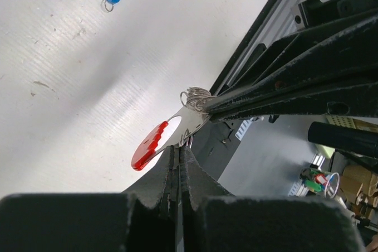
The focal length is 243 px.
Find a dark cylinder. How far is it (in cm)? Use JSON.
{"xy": [353, 141], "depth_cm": 66.4}
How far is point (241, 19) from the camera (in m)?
0.496
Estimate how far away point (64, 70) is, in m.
0.319
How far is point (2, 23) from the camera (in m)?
0.271
